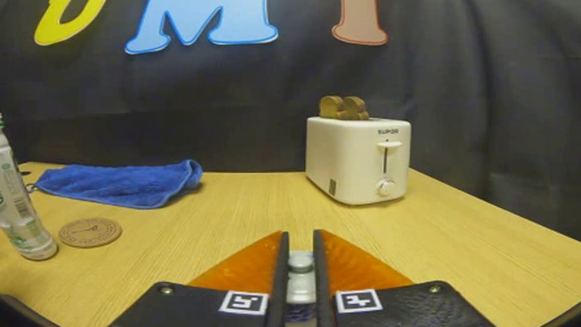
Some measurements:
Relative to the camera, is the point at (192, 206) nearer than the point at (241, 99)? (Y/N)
Y
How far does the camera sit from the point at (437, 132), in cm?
60.4 centimeters
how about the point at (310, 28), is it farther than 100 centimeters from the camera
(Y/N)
N
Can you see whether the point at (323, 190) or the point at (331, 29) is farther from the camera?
The point at (331, 29)
